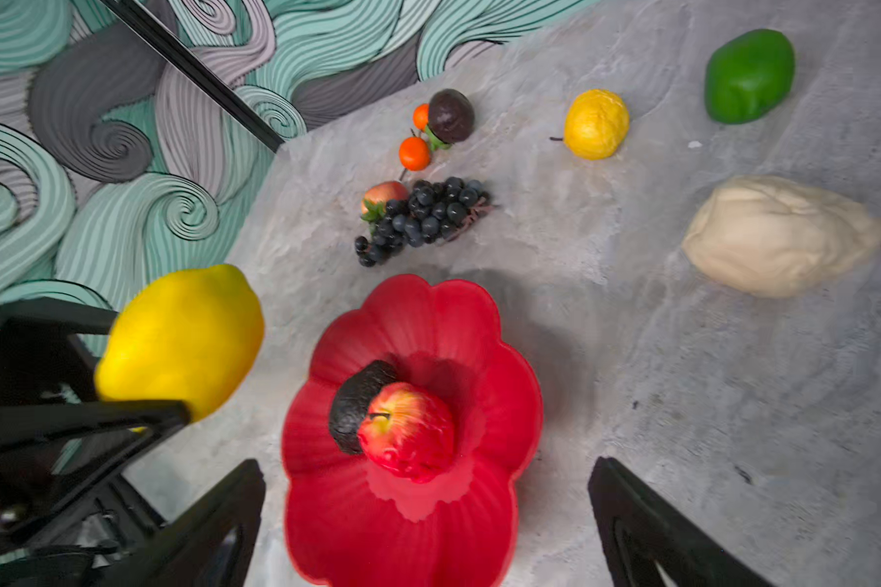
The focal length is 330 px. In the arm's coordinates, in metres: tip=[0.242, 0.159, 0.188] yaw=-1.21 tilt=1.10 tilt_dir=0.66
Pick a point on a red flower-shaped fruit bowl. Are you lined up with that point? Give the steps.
Red flower-shaped fruit bowl: at (378, 528)
Going straight down, the gripper lands at: (558, 492)
Error right in the picture ≈ -0.149 m
Error up in the picture ≈ -0.022 m
Picture right, in the arm's axes = (cos(yaw), sin(yaw)) = (cos(-1.21), sin(-1.21)) = (0.353, -0.936)
Picture up, in the arm's axes = (-sin(yaw), cos(yaw)) = (0.936, 0.353)
Move = error right * picture right + error up * picture up = -0.149 * (0.353, -0.936) + (-0.022) * (0.936, 0.353) = (-0.073, 0.132) m
New position = tip + move = (0.242, 0.159) + (-0.073, 0.132) = (0.169, 0.291) m
Length of the move = sqrt((-0.073)^2 + 0.132^2) = 0.151 m
Lined up (within 0.02 m)? 0.151 >= 0.02, so no
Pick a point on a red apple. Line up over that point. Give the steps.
Red apple: at (407, 428)
Going straight down, the gripper lands at: (558, 492)
Error right in the picture ≈ -0.083 m
Error up in the picture ≈ 0.038 m
Picture right, in the arm's axes = (cos(yaw), sin(yaw)) = (cos(-1.21), sin(-1.21)) = (0.353, -0.936)
Picture up, in the arm's axes = (-sin(yaw), cos(yaw)) = (0.936, 0.353)
Move = error right * picture right + error up * picture up = -0.083 * (0.353, -0.936) + 0.038 * (0.936, 0.353) = (0.006, 0.091) m
New position = tip + move = (0.242, 0.159) + (0.006, 0.091) = (0.248, 0.250) m
Length of the move = sqrt(0.006^2 + 0.091^2) = 0.091 m
Lined up before moving (within 0.02 m)? 0.091 >= 0.02, so no
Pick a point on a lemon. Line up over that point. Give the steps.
Lemon: at (187, 334)
Going straight down, the gripper lands at: (558, 492)
Error right in the picture ≈ -0.111 m
Error up in the picture ≈ 0.058 m
Picture right, in the arm's axes = (cos(yaw), sin(yaw)) = (cos(-1.21), sin(-1.21)) = (0.353, -0.936)
Picture up, in the arm's axes = (-sin(yaw), cos(yaw)) = (0.936, 0.353)
Move = error right * picture right + error up * picture up = -0.111 * (0.353, -0.936) + 0.058 * (0.936, 0.353) = (0.015, 0.124) m
New position = tip + move = (0.242, 0.159) + (0.015, 0.124) = (0.257, 0.283) m
Length of the move = sqrt(0.015^2 + 0.124^2) = 0.125 m
Lined up before moving (within 0.02 m)? 0.125 >= 0.02, so no
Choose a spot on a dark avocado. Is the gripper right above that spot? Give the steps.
Dark avocado: at (364, 385)
Going straight down, the gripper lands at: (558, 492)
Error right in the picture ≈ -0.145 m
Error up in the picture ≈ 0.083 m
Picture right, in the arm's axes = (cos(yaw), sin(yaw)) = (cos(-1.21), sin(-1.21)) = (0.353, -0.936)
Picture up, in the arm's axes = (-sin(yaw), cos(yaw)) = (0.936, 0.353)
Move = error right * picture right + error up * picture up = -0.145 * (0.353, -0.936) + 0.083 * (0.936, 0.353) = (0.027, 0.165) m
New position = tip + move = (0.242, 0.159) + (0.027, 0.165) = (0.269, 0.324) m
Length of the move = sqrt(0.027^2 + 0.165^2) = 0.167 m
Lined up (within 0.02 m)? 0.167 >= 0.02, so no
